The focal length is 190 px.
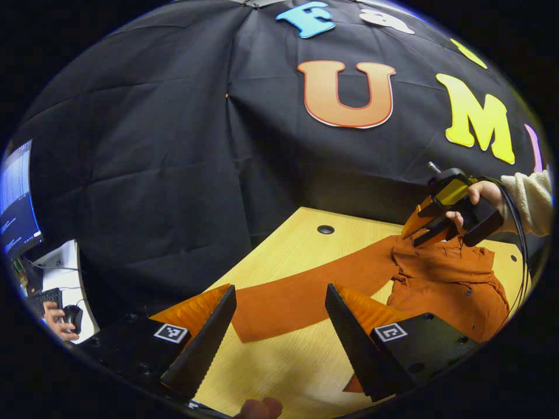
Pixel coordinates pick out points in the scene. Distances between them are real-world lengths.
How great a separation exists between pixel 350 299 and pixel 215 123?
0.617m

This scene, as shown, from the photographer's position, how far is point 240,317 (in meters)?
0.240

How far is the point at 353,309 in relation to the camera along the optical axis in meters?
0.099

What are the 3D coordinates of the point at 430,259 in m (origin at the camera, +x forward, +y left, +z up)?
(0.328, -0.366, -0.137)

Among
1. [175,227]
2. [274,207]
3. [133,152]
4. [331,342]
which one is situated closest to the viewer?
[331,342]

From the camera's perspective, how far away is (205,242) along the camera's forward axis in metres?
0.615

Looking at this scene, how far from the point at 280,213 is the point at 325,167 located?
0.268 m

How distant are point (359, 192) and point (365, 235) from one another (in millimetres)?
157

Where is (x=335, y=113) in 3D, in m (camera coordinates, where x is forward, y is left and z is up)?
(0.445, -0.155, 0.307)

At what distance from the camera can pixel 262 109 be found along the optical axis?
511mm

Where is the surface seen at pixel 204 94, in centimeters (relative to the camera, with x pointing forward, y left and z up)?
(45.1, 24.1, 41.6)

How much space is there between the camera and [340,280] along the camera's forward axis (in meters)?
0.317

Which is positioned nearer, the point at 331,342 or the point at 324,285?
the point at 331,342

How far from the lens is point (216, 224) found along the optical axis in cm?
62.2

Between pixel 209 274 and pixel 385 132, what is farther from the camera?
pixel 209 274

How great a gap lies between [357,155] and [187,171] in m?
0.501

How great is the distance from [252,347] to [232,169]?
56.5 centimetres

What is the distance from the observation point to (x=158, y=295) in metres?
0.549

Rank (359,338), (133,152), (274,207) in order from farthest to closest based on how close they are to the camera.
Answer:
(274,207)
(133,152)
(359,338)

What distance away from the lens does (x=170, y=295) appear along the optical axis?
0.579 m

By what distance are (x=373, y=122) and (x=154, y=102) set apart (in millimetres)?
629

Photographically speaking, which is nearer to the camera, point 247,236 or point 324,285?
point 324,285

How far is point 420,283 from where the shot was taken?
26.2 cm
